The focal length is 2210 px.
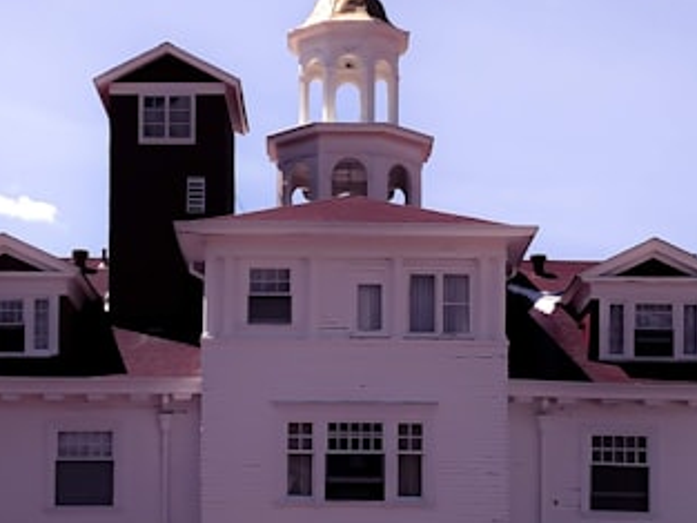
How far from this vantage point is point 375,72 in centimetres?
4938

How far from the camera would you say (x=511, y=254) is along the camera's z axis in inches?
1718

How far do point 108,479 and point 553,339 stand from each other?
950cm

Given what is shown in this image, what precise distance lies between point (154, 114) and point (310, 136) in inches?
149

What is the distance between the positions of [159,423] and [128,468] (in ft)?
3.61

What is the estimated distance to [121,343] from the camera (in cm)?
4539

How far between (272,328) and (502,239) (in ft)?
15.5

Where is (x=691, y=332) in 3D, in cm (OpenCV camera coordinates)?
(698, 145, 4504)

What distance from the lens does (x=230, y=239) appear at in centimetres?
4214

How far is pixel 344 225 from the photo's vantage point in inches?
1652

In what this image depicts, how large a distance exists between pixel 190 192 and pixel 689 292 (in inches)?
421

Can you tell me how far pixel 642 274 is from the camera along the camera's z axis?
45.0m

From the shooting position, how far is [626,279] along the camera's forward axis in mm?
44992

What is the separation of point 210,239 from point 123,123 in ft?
20.5

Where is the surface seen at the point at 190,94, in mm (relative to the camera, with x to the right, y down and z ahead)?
(-3392, -3582, 47269)

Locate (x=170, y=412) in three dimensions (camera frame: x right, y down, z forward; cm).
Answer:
(-351, 297, 4370)

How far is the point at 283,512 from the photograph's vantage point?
4225cm

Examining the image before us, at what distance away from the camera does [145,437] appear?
44.0m
